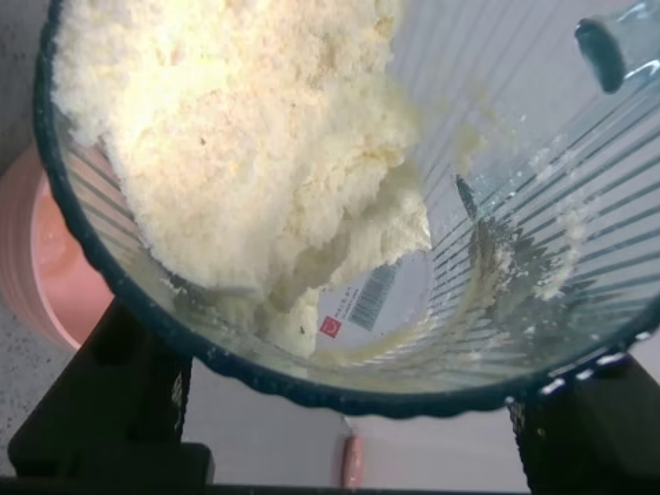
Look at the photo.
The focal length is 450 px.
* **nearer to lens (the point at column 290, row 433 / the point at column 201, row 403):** The point at column 201, row 403.
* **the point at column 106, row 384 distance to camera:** 7.4cm.
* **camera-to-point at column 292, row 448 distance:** 80.0cm.
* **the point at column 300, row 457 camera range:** 85.4cm.
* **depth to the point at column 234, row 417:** 57.4cm.
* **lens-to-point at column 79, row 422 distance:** 6.7cm.
